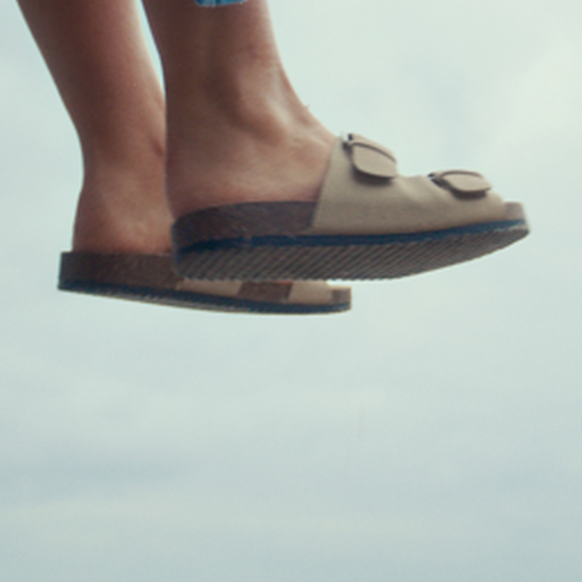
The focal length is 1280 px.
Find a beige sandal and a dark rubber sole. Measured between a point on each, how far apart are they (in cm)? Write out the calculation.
Beige sandal: pixel (354, 225), depth ≈ 90.4 cm
Dark rubber sole: pixel (338, 254), depth ≈ 91.7 cm
Difference across the image ≈ 2.4 cm
Depth difference = 91.7 - 90.4 = 1.3 cm
Total distance = sqrt(difference across the image^2 + depth difference^2) = sqrt(2.4^2 + 1.3^2) = 2.7 cm
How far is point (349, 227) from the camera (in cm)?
90.3
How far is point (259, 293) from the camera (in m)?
1.07
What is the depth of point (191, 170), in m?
0.92
